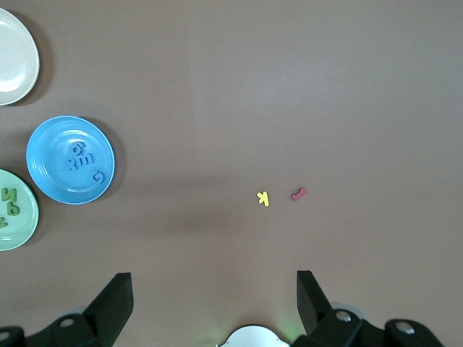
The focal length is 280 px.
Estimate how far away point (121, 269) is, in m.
0.688
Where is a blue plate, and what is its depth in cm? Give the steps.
Location: (69, 155)
Edge pixels: (37, 127), (102, 192)
Size in pixels = √((102 - 37)² + (192 - 127)²) = 92 px
Actual size ≈ 19.7 cm
Distance from the camera = focal length × actual size / size in pixels = 280 × 19.7 / 92 = 60.0 cm
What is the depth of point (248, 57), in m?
0.594
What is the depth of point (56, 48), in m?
0.599
